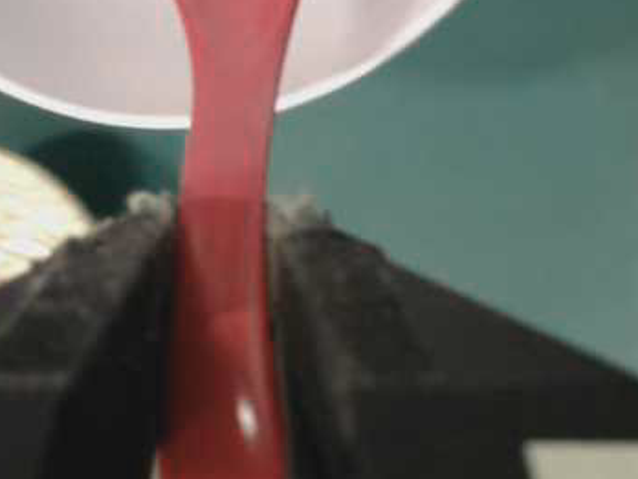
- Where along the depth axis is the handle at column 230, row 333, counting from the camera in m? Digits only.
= 0.154
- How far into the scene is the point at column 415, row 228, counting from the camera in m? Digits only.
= 0.286
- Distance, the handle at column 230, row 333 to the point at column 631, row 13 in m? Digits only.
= 0.141
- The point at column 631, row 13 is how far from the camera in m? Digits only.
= 0.256
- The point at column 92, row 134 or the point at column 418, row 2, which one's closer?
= point at column 418, row 2
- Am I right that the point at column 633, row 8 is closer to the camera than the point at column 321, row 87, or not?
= No
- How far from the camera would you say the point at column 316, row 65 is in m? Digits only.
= 0.224
